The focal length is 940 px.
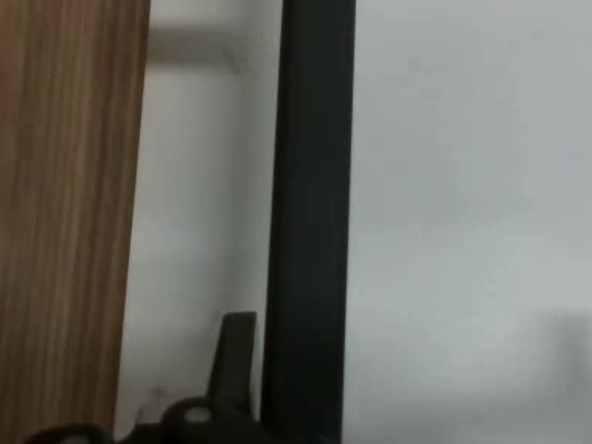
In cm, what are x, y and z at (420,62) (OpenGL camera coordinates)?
(3.2, 4.1, -24.3)

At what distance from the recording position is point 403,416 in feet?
0.718

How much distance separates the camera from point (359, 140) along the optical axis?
0.781 ft

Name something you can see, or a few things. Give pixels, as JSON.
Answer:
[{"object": "bar", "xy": [309, 162]}]

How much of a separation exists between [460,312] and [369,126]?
5.3cm

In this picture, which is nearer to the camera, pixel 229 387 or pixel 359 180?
pixel 229 387

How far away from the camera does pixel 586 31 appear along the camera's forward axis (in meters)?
0.245

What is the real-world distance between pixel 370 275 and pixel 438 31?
68 mm

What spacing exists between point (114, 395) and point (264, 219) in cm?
5.5

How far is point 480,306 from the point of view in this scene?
0.227 m

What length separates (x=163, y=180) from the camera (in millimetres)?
236

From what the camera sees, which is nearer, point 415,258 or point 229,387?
point 229,387

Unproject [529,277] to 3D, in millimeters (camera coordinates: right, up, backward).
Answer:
(57, -14, -230)

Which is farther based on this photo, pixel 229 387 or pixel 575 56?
pixel 575 56

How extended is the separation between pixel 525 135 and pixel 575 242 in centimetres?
3.0

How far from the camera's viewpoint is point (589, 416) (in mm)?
219

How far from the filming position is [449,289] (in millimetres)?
229

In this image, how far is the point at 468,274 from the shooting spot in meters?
0.230
